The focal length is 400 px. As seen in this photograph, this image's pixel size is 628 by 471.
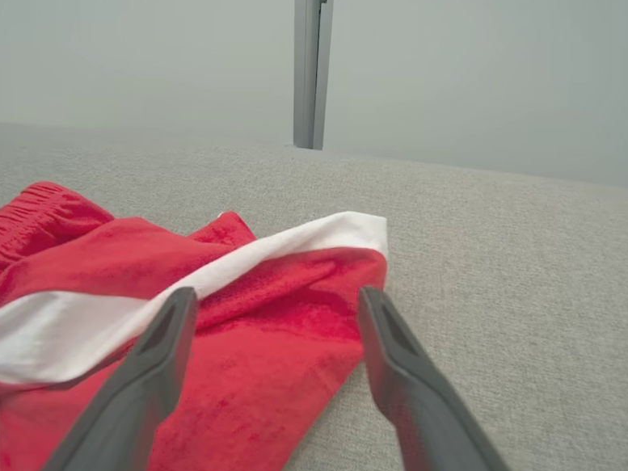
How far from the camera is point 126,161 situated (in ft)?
1.200

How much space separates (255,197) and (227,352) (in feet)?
0.546

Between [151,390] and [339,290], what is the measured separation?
0.423ft

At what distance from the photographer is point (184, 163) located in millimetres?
369

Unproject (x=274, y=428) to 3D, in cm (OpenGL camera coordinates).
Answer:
(-1.6, -7.8, -15.4)

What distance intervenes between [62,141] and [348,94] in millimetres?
443

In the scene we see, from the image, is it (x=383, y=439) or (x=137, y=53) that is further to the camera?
(x=137, y=53)

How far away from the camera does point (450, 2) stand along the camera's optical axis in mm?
579

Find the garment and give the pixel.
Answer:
(116,303)

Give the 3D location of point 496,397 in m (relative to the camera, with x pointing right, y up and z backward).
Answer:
(0.081, -0.072, -0.181)

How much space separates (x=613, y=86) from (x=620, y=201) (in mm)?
315

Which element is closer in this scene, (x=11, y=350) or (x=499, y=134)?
(x=11, y=350)

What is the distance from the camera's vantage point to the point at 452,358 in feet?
0.643

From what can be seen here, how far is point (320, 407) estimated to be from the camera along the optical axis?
166mm

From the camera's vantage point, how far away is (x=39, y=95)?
0.805m

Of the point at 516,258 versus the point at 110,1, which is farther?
the point at 110,1

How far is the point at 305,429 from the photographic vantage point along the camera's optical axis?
0.159 meters

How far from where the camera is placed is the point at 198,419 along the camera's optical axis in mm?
150
